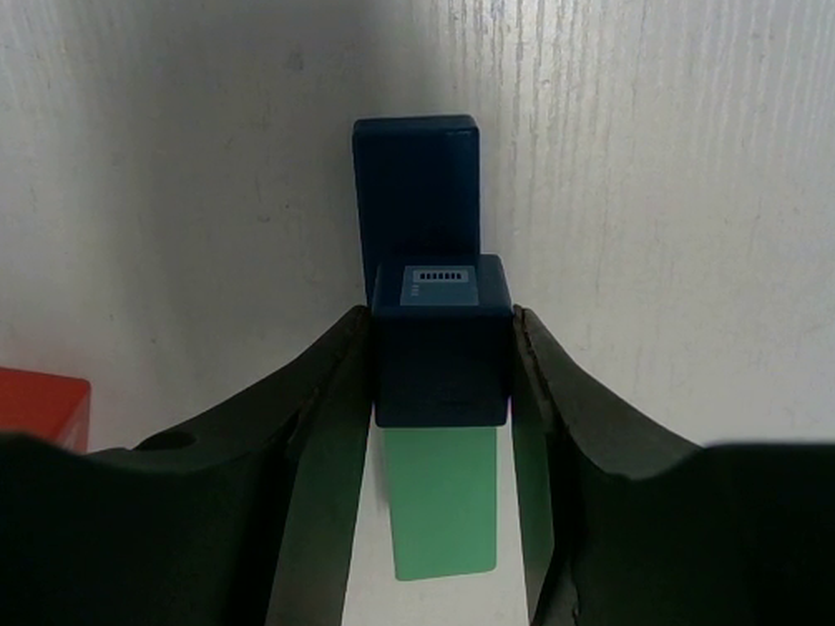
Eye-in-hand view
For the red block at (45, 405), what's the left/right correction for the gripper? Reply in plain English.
The sideways correction needed to align the end effector with the red block at (45, 405) is 4 in to the left.
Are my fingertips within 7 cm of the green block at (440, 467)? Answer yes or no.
yes
